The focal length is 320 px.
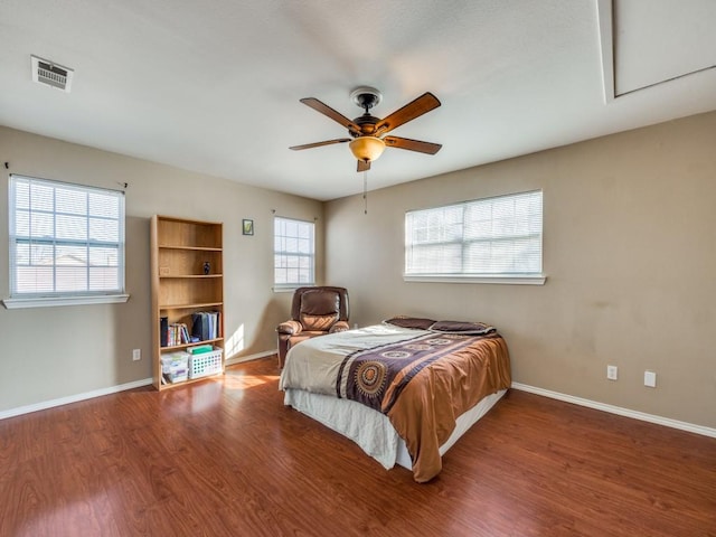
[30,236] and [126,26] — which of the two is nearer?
[126,26]

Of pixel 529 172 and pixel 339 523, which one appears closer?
pixel 339 523

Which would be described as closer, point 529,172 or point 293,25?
point 293,25

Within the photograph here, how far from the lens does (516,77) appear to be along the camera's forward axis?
2080 mm

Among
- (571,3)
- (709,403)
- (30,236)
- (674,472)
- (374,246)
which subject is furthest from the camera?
(374,246)

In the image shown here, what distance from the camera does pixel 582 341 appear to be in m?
3.06

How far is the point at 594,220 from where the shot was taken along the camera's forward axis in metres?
3.00

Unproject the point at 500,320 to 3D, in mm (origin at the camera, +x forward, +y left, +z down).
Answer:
(3566, -1615, 589)

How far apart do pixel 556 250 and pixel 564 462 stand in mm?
1958

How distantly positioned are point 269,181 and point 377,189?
1.59m

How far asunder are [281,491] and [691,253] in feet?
11.6

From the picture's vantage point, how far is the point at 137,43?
5.75 ft

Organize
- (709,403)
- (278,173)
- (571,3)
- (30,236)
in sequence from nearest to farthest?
(571,3) < (709,403) < (30,236) < (278,173)

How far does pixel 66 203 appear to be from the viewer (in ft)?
10.3

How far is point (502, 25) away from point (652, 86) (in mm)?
1372

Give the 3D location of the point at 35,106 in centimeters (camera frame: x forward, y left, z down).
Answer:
(244, 250, -125)

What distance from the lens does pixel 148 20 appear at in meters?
1.60

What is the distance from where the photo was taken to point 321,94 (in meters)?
2.25

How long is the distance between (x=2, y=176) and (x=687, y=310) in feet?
19.6

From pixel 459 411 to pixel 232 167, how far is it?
3.57 meters

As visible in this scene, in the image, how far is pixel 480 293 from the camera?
372 centimetres

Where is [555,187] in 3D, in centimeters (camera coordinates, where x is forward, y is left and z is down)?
(323, -202, -83)

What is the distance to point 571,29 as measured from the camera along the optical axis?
1.66 m
